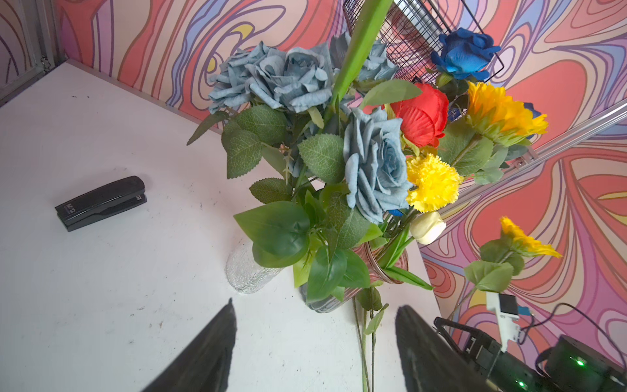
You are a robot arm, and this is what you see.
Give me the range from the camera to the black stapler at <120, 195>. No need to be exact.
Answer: about 33 cm
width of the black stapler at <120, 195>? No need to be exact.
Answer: about 4 cm
